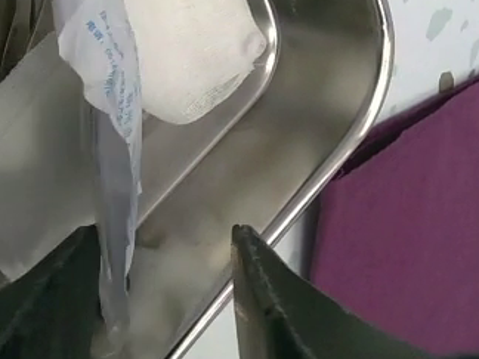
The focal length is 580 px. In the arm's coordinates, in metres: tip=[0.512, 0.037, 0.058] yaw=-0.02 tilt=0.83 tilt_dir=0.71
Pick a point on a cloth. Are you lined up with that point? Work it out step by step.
Cloth: pixel (463, 241)
Going straight down, the gripper lands at: (89, 183)
Gap right in the picture ~ 0.285 m
Gap up in the picture ~ -0.122 m
Picture right, in the arm's axes = (cos(yaw), sin(yaw)) = (cos(-0.02), sin(-0.02)) = (1.000, -0.020)
Picture up, in the arm's axes = (-sin(yaw), cos(yaw)) = (0.020, 1.000)
Move = gap right * picture right + gap up * picture up = 0.285 * (1.000, -0.020) + (-0.122) * (0.020, 1.000) = (0.283, -0.128) m
Target = tip + move = (0.512, 0.037) + (0.283, -0.128) = (0.795, -0.091) m
Distance to move = sqrt(0.283**2 + (-0.128)**2) = 0.311 m
Lined up (within 0.02 m)? 0.311 >= 0.02, so no
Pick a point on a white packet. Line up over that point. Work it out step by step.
White packet: pixel (95, 34)
Going straight down, the gripper lands at: (89, 183)
Gap right in the picture ~ -0.025 m
Gap up in the picture ~ 0.055 m
Picture right, in the arm's axes = (cos(yaw), sin(yaw)) = (cos(-0.02), sin(-0.02)) = (1.000, -0.020)
Picture up, in the arm's axes = (-sin(yaw), cos(yaw)) = (0.020, 1.000)
Move = gap right * picture right + gap up * picture up = -0.025 * (1.000, -0.020) + 0.055 * (0.020, 1.000) = (-0.024, 0.056) m
Target = tip + move = (0.512, 0.037) + (-0.024, 0.056) = (0.488, 0.093) m
Distance to move = sqrt((-0.024)**2 + 0.056**2) = 0.061 m
Lined up to begin with (within 0.02 m)? 0.061 >= 0.02, so no
